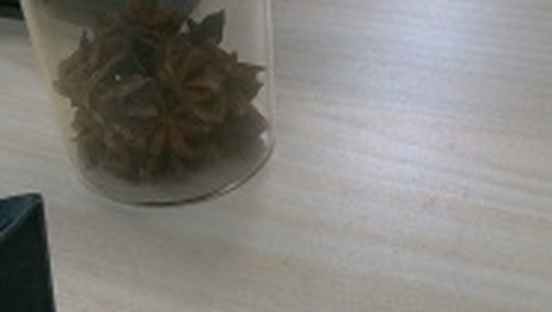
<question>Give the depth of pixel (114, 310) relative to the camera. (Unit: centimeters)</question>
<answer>15.5 cm.</answer>
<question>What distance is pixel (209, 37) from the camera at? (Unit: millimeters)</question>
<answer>156 mm.</answer>
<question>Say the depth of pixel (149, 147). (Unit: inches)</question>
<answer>6.7 in.</answer>
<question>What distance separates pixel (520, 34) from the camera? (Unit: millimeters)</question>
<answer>251 mm.</answer>
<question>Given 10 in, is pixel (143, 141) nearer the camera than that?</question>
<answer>Yes.</answer>
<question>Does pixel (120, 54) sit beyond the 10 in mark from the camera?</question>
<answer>No.</answer>
